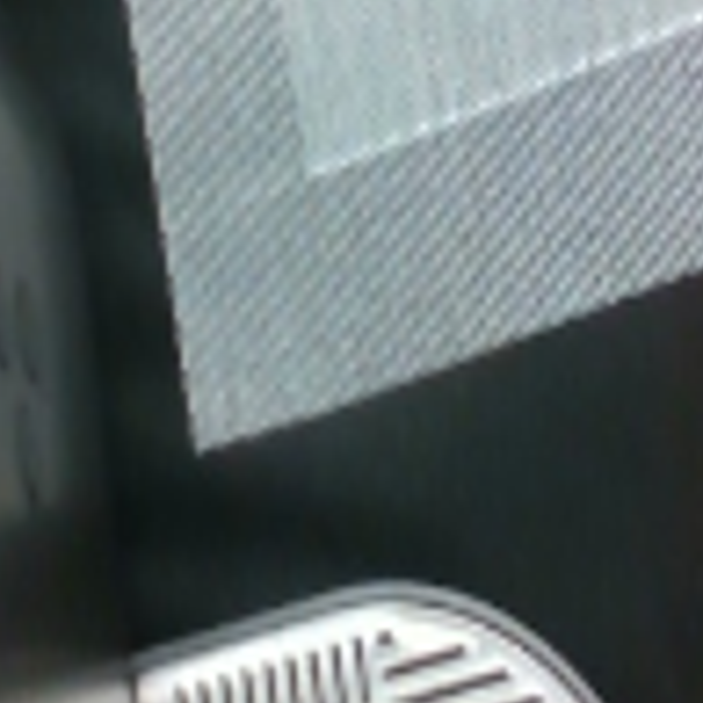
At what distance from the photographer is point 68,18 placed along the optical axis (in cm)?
48.6

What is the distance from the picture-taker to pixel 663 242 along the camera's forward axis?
464 mm

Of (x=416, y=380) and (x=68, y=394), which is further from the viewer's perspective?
(x=416, y=380)

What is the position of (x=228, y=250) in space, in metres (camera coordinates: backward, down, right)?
(-0.476, -0.018, -0.033)

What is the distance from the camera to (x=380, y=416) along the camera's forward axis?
1.536 feet

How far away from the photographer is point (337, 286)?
0.473m

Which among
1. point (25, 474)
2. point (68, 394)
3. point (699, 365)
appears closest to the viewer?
point (25, 474)

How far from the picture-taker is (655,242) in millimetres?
464

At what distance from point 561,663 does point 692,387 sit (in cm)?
6.2

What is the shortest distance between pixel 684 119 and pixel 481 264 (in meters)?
0.059

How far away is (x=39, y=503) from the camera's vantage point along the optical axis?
1.285 feet

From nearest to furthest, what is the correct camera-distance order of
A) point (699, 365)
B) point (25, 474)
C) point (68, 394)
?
point (25, 474)
point (68, 394)
point (699, 365)

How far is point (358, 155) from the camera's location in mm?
475

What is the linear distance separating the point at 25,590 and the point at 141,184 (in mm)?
127

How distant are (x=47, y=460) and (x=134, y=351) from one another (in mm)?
75

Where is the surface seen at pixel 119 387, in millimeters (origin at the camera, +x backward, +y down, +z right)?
(-473, 6, -62)

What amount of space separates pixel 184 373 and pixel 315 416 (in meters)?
0.036

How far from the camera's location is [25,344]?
1.307 feet

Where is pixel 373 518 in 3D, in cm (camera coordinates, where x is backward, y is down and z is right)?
(-46.6, 2.9, 0.6)

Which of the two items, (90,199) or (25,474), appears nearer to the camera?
(25,474)

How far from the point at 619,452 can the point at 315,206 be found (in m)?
0.091

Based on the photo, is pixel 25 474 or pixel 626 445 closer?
pixel 25 474

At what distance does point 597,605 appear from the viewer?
45.8 cm
